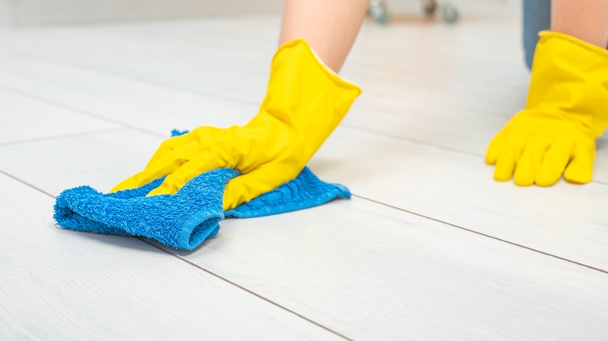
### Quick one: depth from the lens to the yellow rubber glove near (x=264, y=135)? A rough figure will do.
Somewhere near 1026 millimetres.

